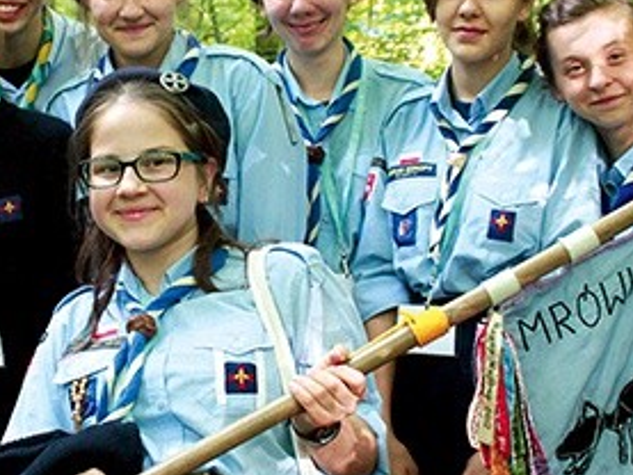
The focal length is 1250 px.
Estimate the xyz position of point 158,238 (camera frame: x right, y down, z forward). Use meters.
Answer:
(-0.33, 0.00, 2.62)

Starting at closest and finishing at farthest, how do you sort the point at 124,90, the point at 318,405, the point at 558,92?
the point at 318,405
the point at 124,90
the point at 558,92

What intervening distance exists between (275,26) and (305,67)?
0.50 feet

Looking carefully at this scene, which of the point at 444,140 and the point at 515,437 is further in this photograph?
the point at 444,140

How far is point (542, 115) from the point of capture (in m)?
3.22

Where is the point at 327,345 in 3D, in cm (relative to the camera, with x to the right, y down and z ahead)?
(2, 22, 257)

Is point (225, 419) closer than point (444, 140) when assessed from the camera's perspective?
Yes

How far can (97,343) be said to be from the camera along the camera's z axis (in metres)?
2.64

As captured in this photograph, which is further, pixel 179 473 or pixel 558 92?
pixel 558 92

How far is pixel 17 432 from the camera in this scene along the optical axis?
8.69 feet

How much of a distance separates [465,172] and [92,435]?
1289mm

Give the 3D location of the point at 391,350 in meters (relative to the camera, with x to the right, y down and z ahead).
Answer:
(0.14, 0.21, 2.35)

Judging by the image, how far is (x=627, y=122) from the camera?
3147 mm

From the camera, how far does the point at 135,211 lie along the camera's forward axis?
261cm

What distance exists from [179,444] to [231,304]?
1.00 ft

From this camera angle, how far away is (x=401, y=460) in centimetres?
322

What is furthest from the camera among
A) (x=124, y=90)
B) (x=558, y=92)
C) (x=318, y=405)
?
(x=558, y=92)

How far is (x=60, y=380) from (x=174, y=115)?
61 centimetres

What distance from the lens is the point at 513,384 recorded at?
9.20 feet

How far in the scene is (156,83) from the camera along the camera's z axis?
2719 mm

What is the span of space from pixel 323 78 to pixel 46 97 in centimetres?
85

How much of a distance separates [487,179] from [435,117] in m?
0.33

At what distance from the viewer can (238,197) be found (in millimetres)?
3239
